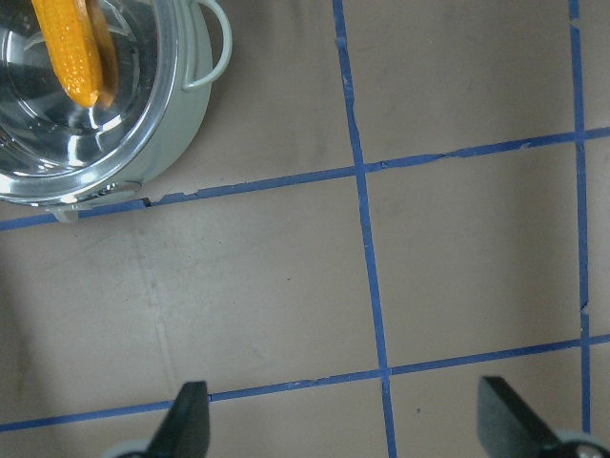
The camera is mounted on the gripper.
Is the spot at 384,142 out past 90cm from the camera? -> no
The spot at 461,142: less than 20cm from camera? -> no
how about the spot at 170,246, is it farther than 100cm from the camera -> no
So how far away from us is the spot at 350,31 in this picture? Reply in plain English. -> Roughly 43.9cm from the viewpoint.
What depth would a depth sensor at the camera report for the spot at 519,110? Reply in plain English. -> 45.6cm, roughly.
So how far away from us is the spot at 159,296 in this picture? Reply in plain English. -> That's 48.8cm.
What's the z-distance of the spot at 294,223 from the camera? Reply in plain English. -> Somewhere near 47.5cm.
